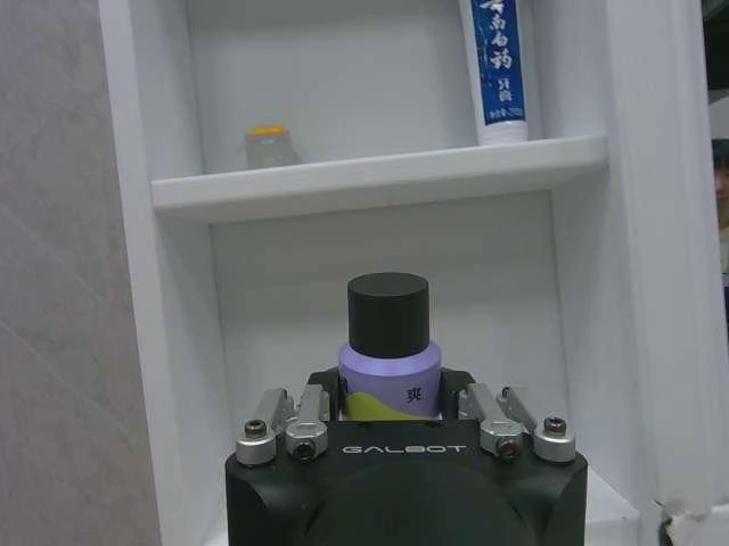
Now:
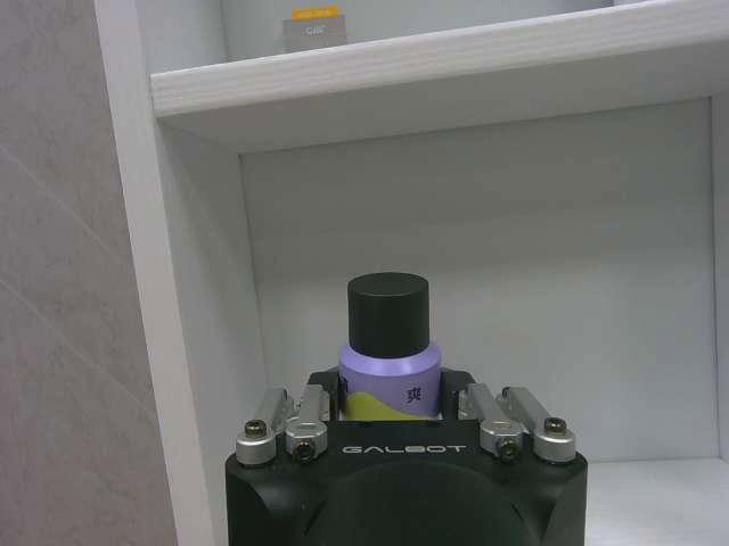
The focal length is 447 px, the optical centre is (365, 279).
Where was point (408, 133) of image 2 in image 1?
[339, 211]
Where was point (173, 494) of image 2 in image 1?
[158, 483]
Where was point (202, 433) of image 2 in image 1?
[180, 437]
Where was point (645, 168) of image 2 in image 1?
[510, 238]
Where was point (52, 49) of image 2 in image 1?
[59, 139]
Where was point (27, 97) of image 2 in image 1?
[35, 175]
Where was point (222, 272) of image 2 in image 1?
[196, 317]
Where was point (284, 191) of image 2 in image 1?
[244, 253]
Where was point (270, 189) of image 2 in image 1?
[233, 251]
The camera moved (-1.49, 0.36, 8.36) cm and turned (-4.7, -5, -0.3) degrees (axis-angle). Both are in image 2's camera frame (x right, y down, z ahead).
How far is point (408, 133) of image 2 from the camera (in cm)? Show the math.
In image 1: (339, 211)
Lens distortion: small
Corrected for the turn = (339, 211) rotated by (4.7, 5, 0.3) degrees = (378, 173)
Shift in y = 173 − 133 = 40 px
Pixels from centre = 173 − 279 = -106 px
Depth = (focal length × move down − pixels from centre × move ahead) ÷ shift = (447 × 0.36 − (-106) × 8.36) ÷ 40 = (160.92 − (-886.16)) ÷ 40 = 1047.08 ÷ 40 = 26.2 cm
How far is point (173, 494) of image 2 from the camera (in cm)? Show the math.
In image 1: (158, 483)
Lens distortion: small
Corrected for the turn = (158, 483) rotated by (4.7, 5, 0.3) degrees = (208, 433)
Shift in y = 433 − 494 = -61 px
Pixels from centre = 433 − 279 = 154 px
Depth = (focal length × move down − pixels from centre × move ahead) ÷ shift = (447 × 0.36 − 154 × 8.36) ÷ (-61) = (160.92 − 1287.44) ÷ (-61) = -1126.52 ÷ (-61) = 18.5 cm
